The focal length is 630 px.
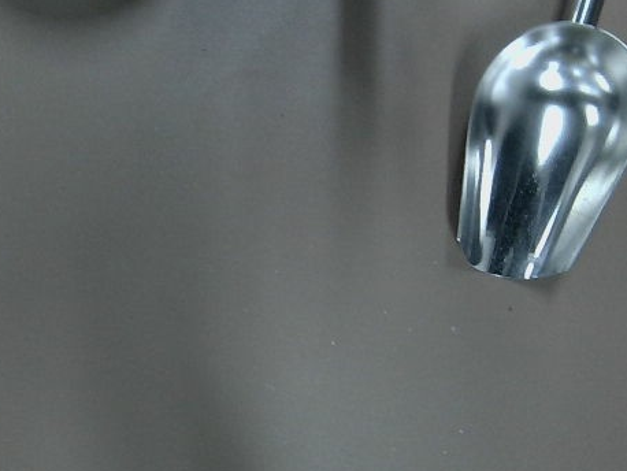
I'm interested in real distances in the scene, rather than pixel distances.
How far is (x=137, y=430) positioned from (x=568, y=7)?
37.9 centimetres

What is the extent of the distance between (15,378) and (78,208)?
111 millimetres

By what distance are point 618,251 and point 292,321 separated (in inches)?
8.28

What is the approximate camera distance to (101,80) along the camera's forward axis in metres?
0.391

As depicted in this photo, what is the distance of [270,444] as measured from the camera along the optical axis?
15.21 inches

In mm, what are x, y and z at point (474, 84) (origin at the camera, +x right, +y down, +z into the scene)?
(101, -95, 407)

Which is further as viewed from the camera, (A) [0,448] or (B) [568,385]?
(B) [568,385]

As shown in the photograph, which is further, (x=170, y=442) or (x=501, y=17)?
(x=501, y=17)

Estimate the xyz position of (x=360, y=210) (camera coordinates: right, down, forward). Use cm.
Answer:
(2.9, -1.6, 39.8)

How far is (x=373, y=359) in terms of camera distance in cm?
39.3

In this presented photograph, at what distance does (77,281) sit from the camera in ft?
1.259

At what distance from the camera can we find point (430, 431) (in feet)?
1.291

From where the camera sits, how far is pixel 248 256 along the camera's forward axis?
0.392 meters

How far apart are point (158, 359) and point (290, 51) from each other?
0.209 meters

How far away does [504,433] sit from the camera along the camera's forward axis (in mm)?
396

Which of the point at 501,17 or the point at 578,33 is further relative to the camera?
the point at 501,17

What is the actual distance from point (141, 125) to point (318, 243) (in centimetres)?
13.2

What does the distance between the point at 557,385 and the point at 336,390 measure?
0.139 metres

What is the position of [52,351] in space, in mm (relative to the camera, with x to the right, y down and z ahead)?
(-160, 71, 380)

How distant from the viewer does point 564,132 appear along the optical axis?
1.242ft

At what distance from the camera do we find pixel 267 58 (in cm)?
39.9
